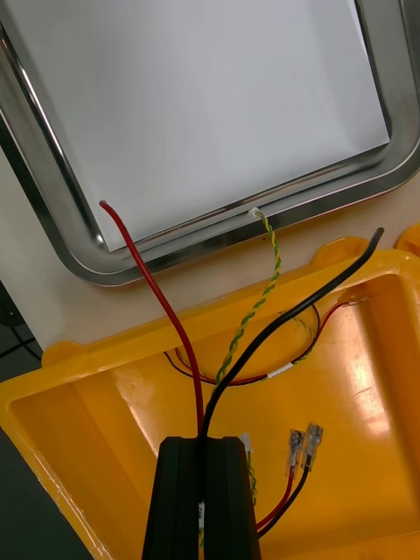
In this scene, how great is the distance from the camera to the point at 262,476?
33.3 centimetres

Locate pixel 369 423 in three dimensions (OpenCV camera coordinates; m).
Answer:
(0.149, 0.128, 0.305)

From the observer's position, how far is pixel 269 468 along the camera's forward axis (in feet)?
1.080

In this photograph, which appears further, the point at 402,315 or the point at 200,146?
the point at 200,146

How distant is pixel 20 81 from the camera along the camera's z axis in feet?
0.760

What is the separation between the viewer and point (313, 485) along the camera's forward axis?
333mm

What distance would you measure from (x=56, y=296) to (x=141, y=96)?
171mm

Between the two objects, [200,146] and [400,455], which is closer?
[200,146]

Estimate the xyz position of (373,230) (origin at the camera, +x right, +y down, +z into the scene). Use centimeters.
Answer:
(12.5, -3.6, 25.1)

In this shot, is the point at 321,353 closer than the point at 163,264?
No

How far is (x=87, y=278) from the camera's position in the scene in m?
0.247

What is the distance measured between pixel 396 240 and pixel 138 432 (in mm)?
279

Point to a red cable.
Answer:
[153,289]

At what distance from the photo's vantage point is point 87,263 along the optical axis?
0.247 metres

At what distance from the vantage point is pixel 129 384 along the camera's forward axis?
0.311 m

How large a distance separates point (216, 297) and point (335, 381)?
0.413 feet

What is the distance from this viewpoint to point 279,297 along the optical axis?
0.201 meters

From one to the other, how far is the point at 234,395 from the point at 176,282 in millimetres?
115

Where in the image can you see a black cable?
[297,311]
